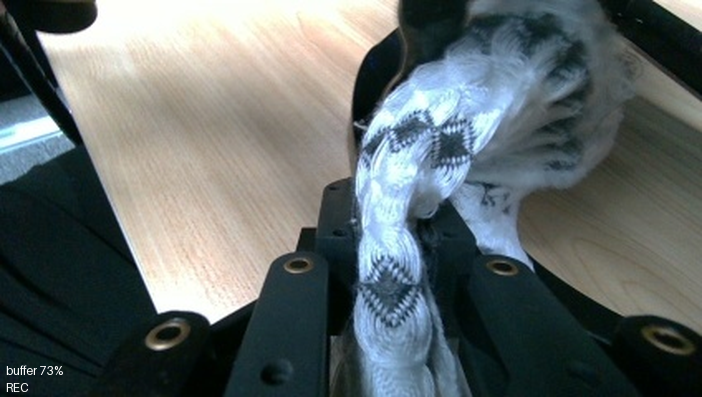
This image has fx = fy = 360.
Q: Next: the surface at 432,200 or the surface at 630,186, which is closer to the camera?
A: surface at 432,200
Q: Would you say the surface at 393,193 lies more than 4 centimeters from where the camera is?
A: Yes
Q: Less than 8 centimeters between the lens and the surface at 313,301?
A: Yes
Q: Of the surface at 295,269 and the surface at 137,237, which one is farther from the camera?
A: surface at 137,237
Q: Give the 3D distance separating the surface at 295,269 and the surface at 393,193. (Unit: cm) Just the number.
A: 2.6
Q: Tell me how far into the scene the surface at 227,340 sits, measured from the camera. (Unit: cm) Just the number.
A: 6.6
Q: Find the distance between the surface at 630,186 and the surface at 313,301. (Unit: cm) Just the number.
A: 16.2
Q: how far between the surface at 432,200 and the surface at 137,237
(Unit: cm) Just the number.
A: 10.9
